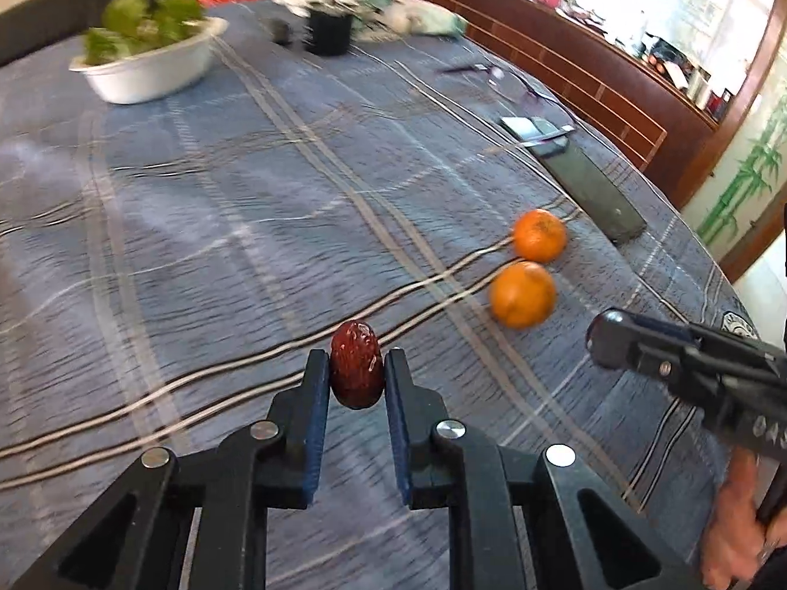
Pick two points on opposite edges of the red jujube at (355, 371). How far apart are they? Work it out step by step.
True span: about 3.1 cm
Edges: (351, 320), (359, 410)
Span in pixels = sqrt((359 - 351)^2 + (410 - 320)^2) = 90 px
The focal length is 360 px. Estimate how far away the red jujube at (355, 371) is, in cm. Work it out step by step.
Distance = focal length * true span / span in pixels = 360 * 3.1 / 90 = 12.4 cm
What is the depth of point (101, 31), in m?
0.208
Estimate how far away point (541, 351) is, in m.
0.170
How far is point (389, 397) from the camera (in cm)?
9.9
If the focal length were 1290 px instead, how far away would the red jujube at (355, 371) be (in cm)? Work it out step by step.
Distance = focal length * true span / span in pixels = 1290 * 3.1 / 90 = 44.4 cm
